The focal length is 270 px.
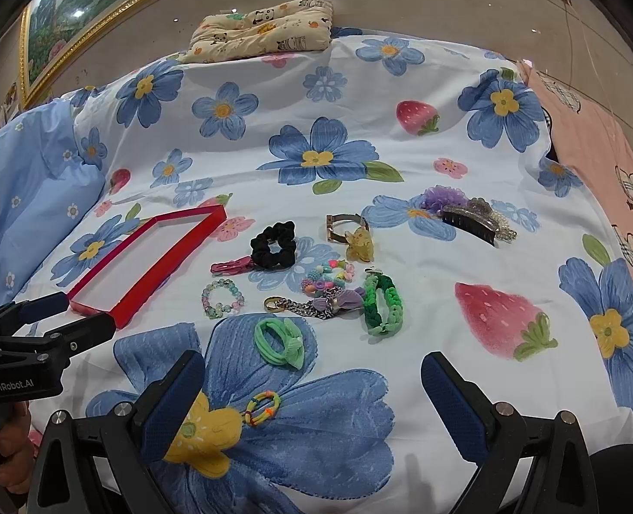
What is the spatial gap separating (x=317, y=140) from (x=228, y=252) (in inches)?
16.33

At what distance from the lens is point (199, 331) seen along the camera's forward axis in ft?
0.715

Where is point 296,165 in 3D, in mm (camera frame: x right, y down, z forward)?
(-46, -213, 595)

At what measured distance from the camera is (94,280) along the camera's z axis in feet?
1.213

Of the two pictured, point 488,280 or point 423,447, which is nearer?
point 423,447

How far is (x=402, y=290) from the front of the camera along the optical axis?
0.262 m

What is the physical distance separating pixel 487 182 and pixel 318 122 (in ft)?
1.414

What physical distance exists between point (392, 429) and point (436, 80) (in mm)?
750

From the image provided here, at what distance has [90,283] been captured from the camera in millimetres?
362

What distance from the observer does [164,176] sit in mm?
653

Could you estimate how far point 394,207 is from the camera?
41.8cm

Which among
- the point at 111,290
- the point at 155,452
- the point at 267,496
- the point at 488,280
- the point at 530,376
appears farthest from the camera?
the point at 111,290

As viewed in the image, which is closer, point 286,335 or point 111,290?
point 286,335

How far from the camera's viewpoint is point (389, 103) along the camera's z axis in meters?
0.587

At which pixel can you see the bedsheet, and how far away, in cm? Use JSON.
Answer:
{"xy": [414, 88], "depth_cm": 55.9}

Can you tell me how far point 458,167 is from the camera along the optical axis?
52.5cm

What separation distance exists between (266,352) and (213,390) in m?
0.054

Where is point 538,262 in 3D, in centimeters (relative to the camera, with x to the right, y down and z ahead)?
(30.3, 0.1, 27.1)
